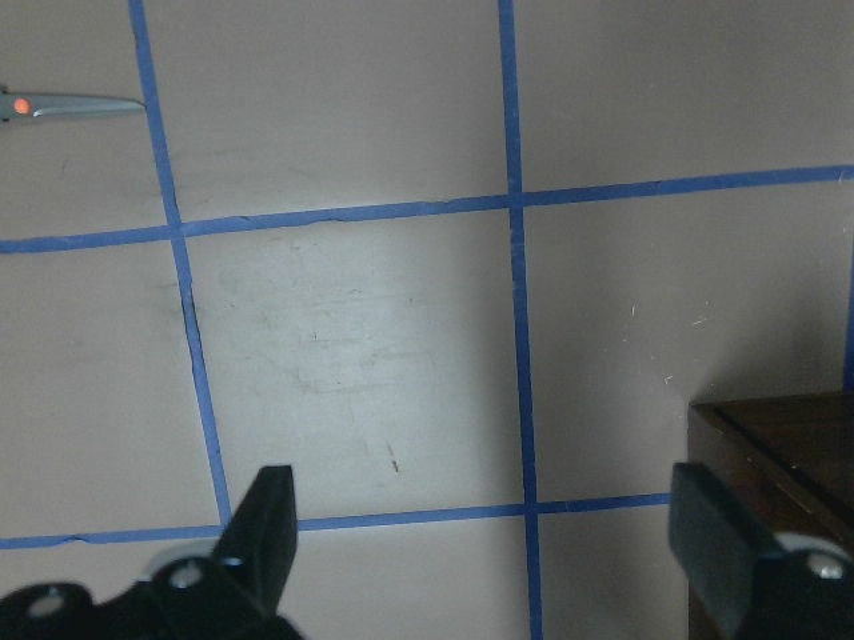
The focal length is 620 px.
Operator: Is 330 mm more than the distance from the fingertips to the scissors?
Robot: No.
